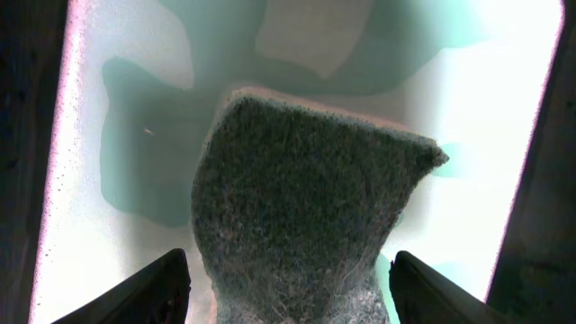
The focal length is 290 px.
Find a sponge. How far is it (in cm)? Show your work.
Location: (297, 216)
Endpoints: (192, 192), (382, 246)
Apparent size = sqrt((382 - 192)^2 + (246 - 192)^2) = 198 px
Actual size ≈ 5.9 cm
Depth = focal length * actual size / apparent size = 290 * 5.9 / 198 = 8.6 cm
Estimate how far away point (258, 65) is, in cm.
9.9
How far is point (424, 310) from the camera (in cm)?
7.6
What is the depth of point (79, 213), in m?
0.10
